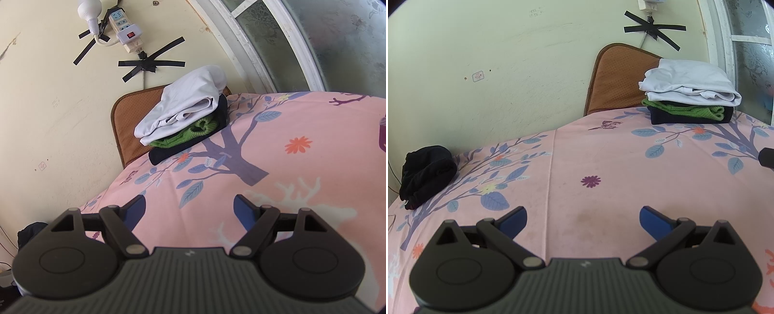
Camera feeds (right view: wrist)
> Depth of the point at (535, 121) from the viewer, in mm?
476 mm.
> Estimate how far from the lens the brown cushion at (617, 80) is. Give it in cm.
44.4 cm.
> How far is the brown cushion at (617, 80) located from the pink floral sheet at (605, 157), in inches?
10.8 in.
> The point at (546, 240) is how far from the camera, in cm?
17.1 cm.
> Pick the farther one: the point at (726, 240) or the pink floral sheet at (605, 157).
The pink floral sheet at (605, 157).
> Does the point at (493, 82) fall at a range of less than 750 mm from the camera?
Yes.
